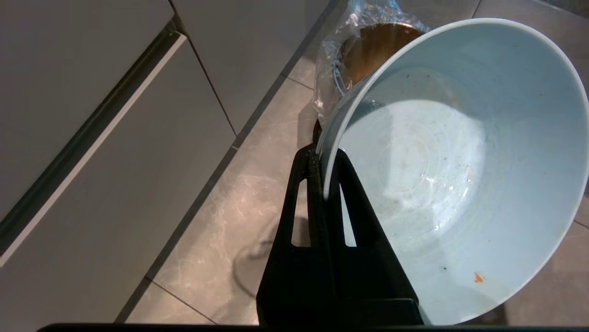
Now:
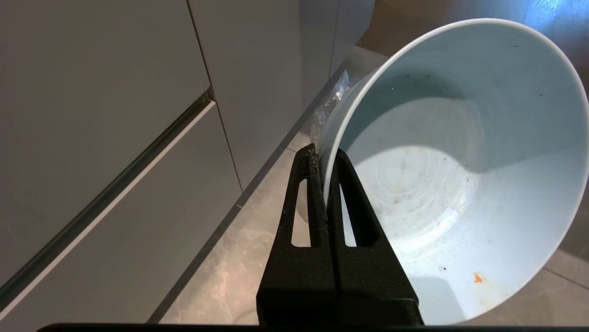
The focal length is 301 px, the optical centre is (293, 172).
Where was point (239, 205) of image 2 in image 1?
[235, 147]
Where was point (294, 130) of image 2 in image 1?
[295, 57]
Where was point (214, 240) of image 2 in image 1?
[210, 187]
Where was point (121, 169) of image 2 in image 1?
[62, 144]
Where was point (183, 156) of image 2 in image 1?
[152, 111]
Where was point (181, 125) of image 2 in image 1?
[140, 73]
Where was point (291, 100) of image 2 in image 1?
[291, 20]
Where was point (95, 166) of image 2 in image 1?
[17, 148]
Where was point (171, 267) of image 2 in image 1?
[161, 226]
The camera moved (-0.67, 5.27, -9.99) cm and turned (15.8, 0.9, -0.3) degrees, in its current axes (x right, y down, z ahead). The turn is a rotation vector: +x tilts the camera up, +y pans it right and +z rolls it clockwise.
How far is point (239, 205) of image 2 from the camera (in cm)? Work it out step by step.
Same point in image 1: (235, 147)
Lens distortion: small
Corrected for the turn = (235, 147) rotated by (-15.8, -0.9, 0.3) degrees = (229, 231)
Disparity in y = 231 − 205 = 26 px
Pixels from centre = 231 − 172 = 59 px
Depth = (focal length × move down − pixels from centre × move ahead) / disparity = (301 × 5.27 − 59 × (-9.99)) / 26 = (1586.27 − (-589.41)) / 26 = 2175.68 / 26 = 83.7 cm
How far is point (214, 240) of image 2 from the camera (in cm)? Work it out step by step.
Same point in image 1: (210, 187)
Lens distortion: small
Corrected for the turn = (210, 187) rotated by (-15.8, -0.9, 0.3) degrees = (200, 273)
Disparity in y = 273 − 240 = 33 px
Pixels from centre = 273 − 172 = 101 px
Depth = (focal length × move down − pixels from centre × move ahead) / disparity = (301 × 5.27 − 101 × (-9.99)) / 33 = (1586.27 − (-1008.99)) / 33 = 2595.26 / 33 = 78.6 cm
